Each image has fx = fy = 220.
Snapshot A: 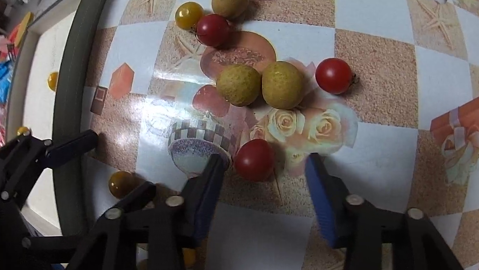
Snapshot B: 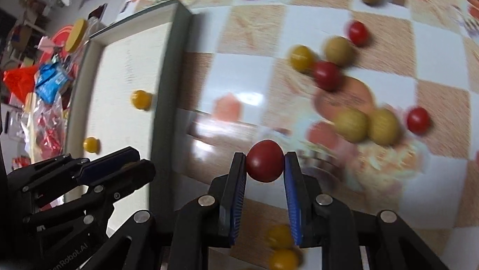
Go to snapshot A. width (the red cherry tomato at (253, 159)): 0.023 meters
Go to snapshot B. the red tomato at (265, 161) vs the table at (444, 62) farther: The table
